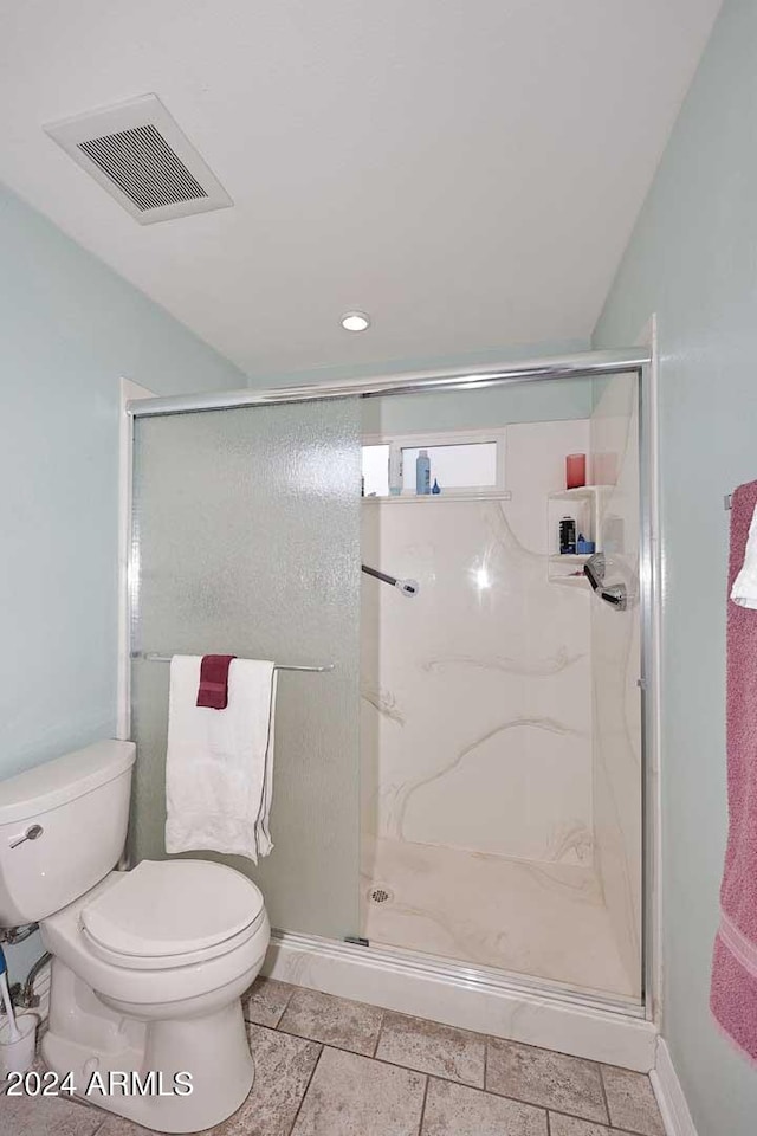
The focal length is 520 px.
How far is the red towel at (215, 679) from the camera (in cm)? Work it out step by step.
Opposite edges: (218, 654), (209, 709)
Actual size ≈ 17.0 cm
Size in pixels = √((218 - 209)² + (709 - 654)²) = 56 px
Distance = focal length · actual size / size in pixels = 520 · 17.0 / 56 = 157.9 cm
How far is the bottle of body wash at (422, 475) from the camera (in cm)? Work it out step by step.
Opposite edges: (423, 449), (423, 495)
Actual size ≈ 21.0 cm
Size in pixels = 495 - 449 = 46 px
Distance = focal length · actual size / size in pixels = 520 · 21.0 / 46 = 237.4 cm
